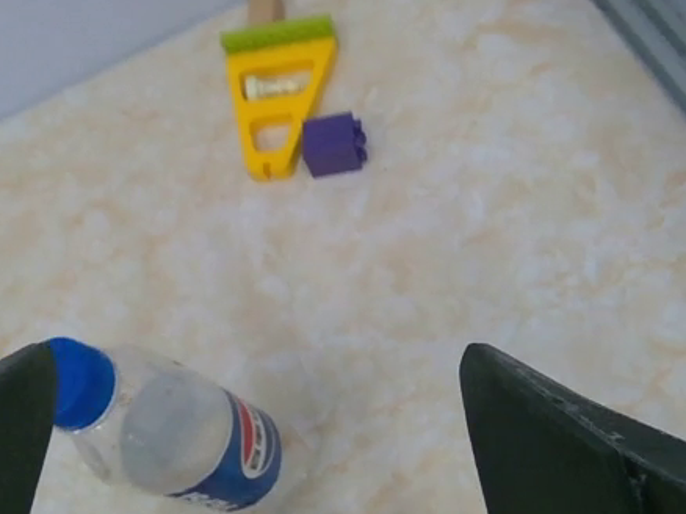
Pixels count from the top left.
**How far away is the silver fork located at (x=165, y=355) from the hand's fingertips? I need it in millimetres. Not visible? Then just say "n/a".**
n/a

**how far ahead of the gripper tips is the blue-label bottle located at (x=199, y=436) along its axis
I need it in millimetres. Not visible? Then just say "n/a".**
50 mm

